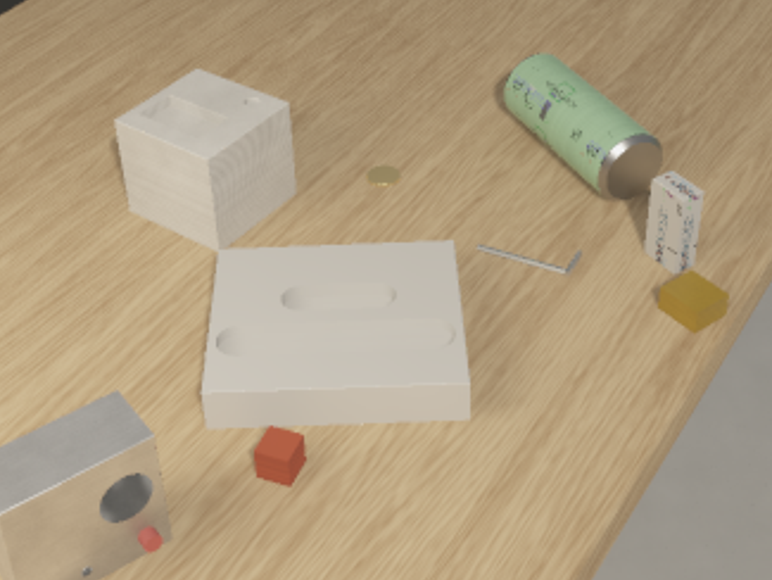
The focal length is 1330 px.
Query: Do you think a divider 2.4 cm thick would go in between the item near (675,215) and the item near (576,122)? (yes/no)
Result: yes
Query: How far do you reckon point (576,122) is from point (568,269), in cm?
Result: 11.9 cm
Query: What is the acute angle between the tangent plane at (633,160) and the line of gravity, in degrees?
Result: 1 deg
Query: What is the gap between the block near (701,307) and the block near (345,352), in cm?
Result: 12.5 cm
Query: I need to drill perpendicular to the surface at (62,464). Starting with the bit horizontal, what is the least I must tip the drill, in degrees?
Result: 89 deg
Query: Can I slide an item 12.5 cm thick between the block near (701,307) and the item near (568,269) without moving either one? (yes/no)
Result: no
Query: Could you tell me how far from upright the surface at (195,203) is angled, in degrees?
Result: 0 deg
